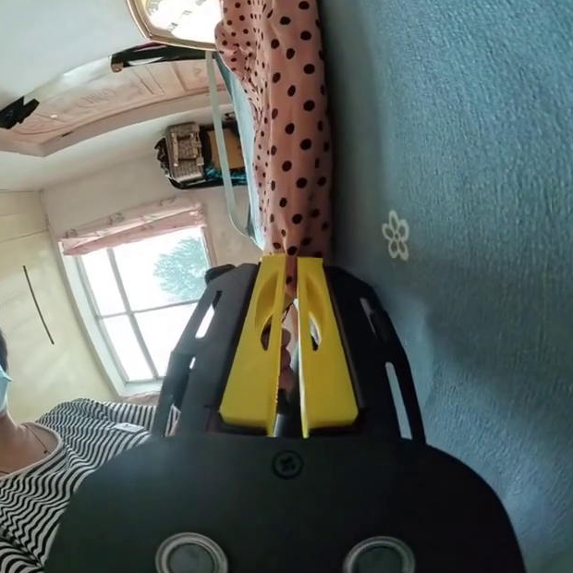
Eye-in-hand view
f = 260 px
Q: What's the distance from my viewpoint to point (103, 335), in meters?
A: Approximately 4.59 m.
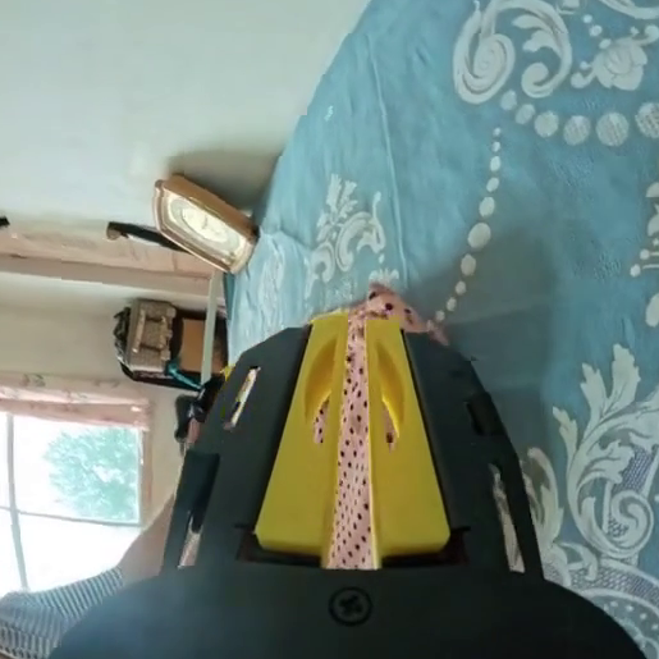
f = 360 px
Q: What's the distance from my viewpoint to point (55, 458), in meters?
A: Approximately 3.48 m.
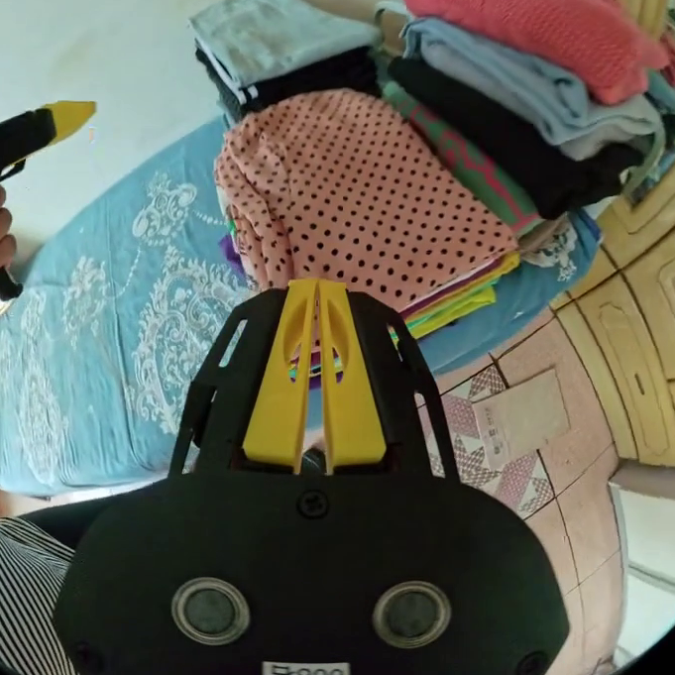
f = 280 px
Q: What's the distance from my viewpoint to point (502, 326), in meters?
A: Approximately 0.59 m.
